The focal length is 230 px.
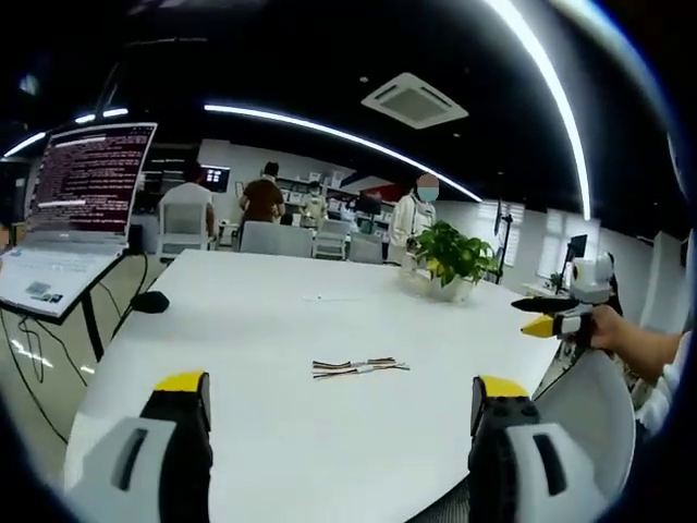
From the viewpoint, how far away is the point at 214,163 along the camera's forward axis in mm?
4457

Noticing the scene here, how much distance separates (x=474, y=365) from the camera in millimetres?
423

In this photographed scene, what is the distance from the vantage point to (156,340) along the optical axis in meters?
0.290

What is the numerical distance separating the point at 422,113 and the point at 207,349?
10.217ft

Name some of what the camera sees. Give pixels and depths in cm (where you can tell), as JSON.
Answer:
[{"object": "white table", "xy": [263, 316], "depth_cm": 49.8}, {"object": "cables", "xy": [361, 368]}]

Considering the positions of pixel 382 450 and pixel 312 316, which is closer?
pixel 382 450

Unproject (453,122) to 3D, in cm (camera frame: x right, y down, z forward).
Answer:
(150.4, -206.9, 244.3)

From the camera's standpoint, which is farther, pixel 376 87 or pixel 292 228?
pixel 376 87

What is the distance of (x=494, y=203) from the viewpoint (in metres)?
4.898

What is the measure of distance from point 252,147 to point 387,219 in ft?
13.157

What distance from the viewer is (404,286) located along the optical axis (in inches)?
40.41

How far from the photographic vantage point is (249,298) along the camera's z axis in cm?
58.4

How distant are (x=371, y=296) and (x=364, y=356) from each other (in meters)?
0.392

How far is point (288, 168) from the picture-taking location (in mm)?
5249

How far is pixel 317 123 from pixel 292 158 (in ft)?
6.493

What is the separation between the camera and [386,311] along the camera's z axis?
68.4cm

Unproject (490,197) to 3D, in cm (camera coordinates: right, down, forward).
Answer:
(397.2, -201.7, 515.2)

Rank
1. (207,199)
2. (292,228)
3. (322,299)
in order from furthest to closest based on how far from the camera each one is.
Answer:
(207,199), (292,228), (322,299)
